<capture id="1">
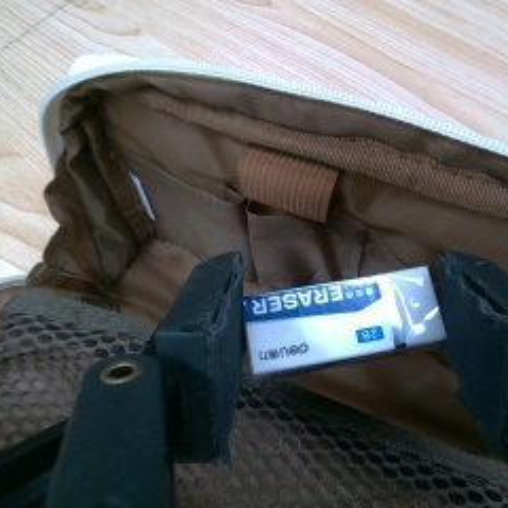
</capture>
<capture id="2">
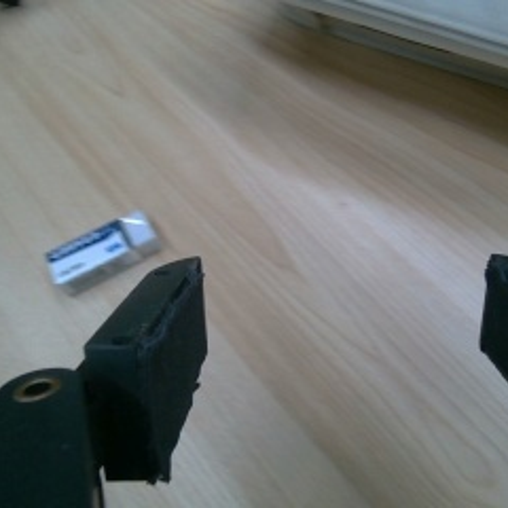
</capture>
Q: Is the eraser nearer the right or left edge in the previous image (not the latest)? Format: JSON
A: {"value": "right"}
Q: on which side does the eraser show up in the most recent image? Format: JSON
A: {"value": "left"}
